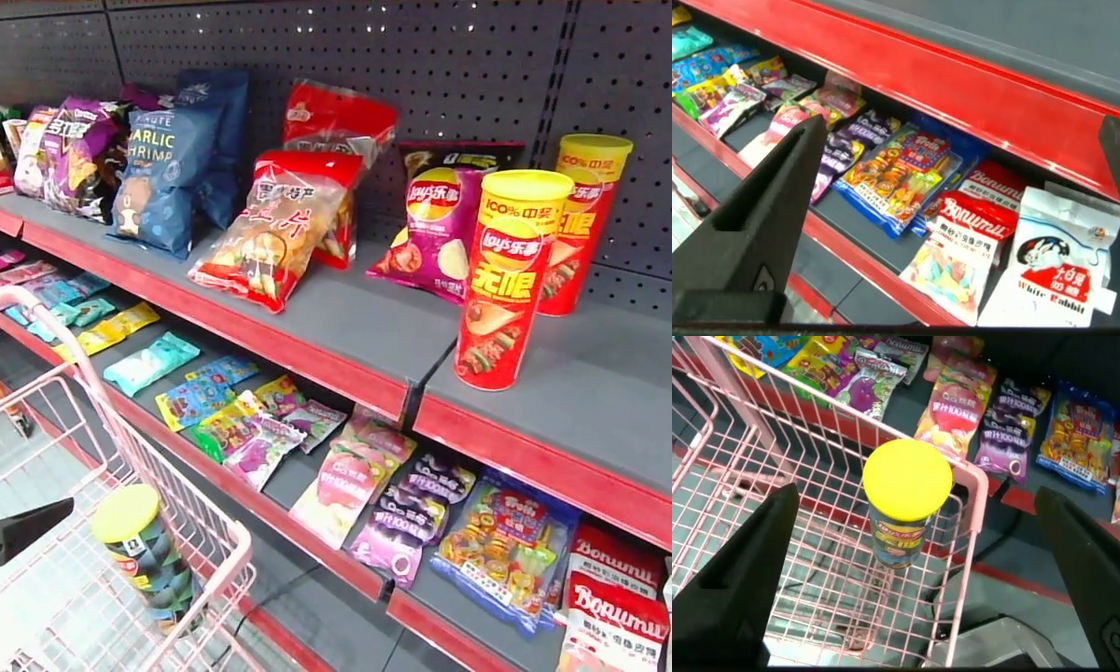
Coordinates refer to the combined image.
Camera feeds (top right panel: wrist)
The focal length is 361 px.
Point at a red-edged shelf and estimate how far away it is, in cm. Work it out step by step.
Location: (913, 47)
Edges: (970, 132), (994, 65)
Apparent span = √((994 − 970)² + (132 − 65)²) = 71 px
Real span ≈ 3.9 cm
Distance from the camera = focal length × real span / apparent span = 361 × 3.9 / 71 = 19.8 cm
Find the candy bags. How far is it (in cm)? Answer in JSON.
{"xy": [896, 167], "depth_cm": 65.4}
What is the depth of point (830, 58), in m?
0.254
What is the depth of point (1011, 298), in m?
0.495
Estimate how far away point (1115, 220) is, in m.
0.538
